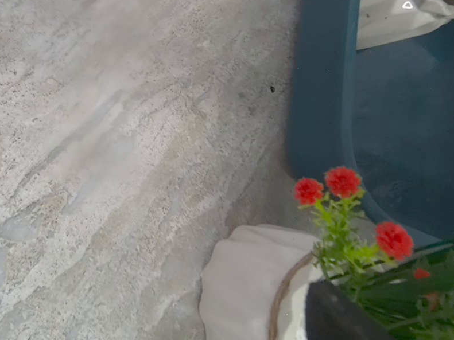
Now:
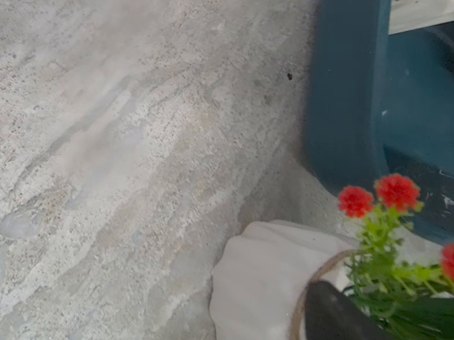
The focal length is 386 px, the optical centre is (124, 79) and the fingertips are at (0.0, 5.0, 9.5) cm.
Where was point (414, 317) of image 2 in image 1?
[379, 306]
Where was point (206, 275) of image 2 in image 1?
[195, 277]
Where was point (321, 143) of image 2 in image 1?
[301, 151]
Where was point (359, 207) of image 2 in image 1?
[310, 195]
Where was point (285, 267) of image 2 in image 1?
[266, 265]
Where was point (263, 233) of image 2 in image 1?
[248, 236]
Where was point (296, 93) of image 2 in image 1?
[278, 104]
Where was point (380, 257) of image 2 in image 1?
[338, 243]
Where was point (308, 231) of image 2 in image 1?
[289, 232]
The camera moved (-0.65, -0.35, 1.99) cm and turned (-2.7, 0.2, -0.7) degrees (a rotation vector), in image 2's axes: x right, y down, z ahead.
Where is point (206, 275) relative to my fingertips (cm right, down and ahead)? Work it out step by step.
In image 1: (195, 277)
Lens distortion: small
With the camera's turn undone = (195, 277) rotated by (2.7, -0.2, 0.7) degrees = (190, 255)
Disparity in y = 255 − 275 = -20 px
Pixels from centre = 255 − 79 = 176 px
Depth = (focal length × move down − pixels from centre × move ahead) ÷ disparity = (386 × (-0.35) − 176 × 1.99) ÷ (-20) = (-135.1 − 350.24) ÷ (-20) = -485.34 ÷ (-20) = 24.3 cm
Right of the camera ≈ 5.1 cm
Down from the camera ≈ 11.5 cm
From the fingertips = (right, down, depth) − fingertips = (5.1, 11.5, 24.3) − (0.0, 5.0, 9.5) = (5.1, 6.5, 14.8) cm
Between the fingers? no
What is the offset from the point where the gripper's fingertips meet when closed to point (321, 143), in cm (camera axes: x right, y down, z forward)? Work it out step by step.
In image 1: (301, 151)
Lens distortion: small
With the camera's turn undone = (301, 151) rotated by (2.7, -0.2, 0.7) degrees = (297, 134)
Disparity in x = 297 − 321 = -24 px
Pixels from centre = 297 − 124 = 173 px
Depth = (focal length × move right − pixels from centre × move ahead) ÷ disparity = (386 × (-0.65) − 173 × 1.99) ÷ (-24) = (-250.9 − 344.27) ÷ (-24) = -595.17 ÷ (-24) = 24.8 cm
Right of the camera ≈ 12.6 cm
Down from the camera ≈ 3.8 cm
From the fingertips = (right, down, depth) − fingertips = (12.6, 3.8, 24.8) − (0.0, 5.0, 9.5) = (12.6, -1.2, 15.3) cm
Between the fingers? no
